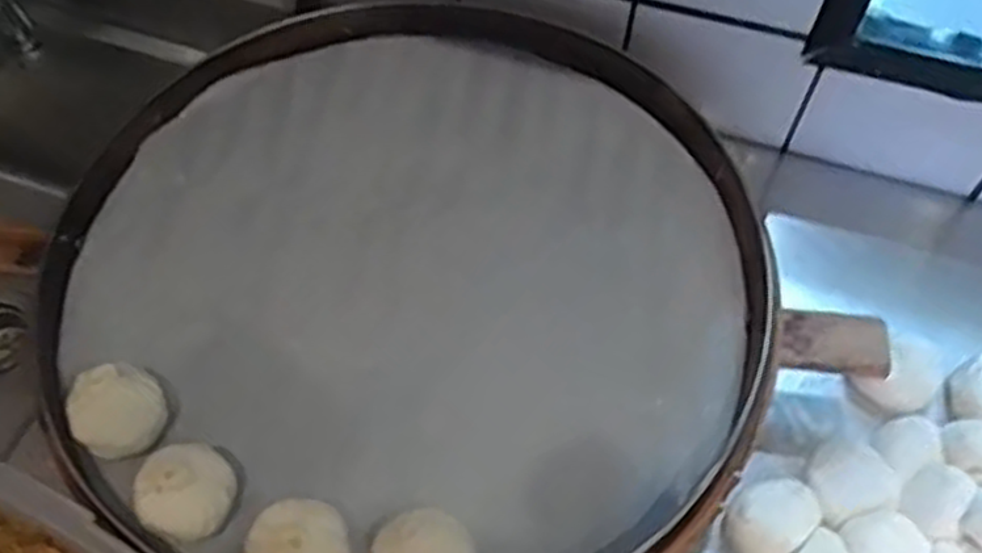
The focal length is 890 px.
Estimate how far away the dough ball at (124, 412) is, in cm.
56.9
